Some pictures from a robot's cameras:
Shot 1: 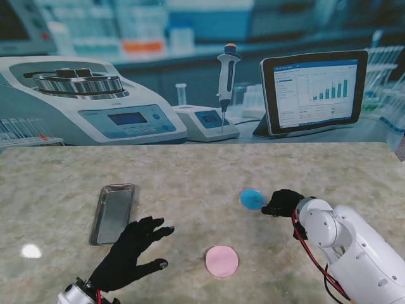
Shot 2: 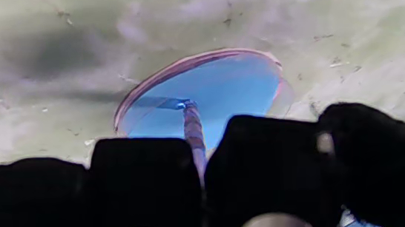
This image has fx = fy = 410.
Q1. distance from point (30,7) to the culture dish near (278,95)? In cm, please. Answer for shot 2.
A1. 14.9

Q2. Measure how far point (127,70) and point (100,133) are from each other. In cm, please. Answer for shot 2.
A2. 4.8

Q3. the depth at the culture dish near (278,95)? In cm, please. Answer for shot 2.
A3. 23.2

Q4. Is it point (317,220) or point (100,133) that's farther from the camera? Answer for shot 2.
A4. point (100,133)

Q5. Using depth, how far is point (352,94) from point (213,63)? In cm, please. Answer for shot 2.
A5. 11.9

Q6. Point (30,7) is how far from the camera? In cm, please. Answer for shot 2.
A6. 11.9

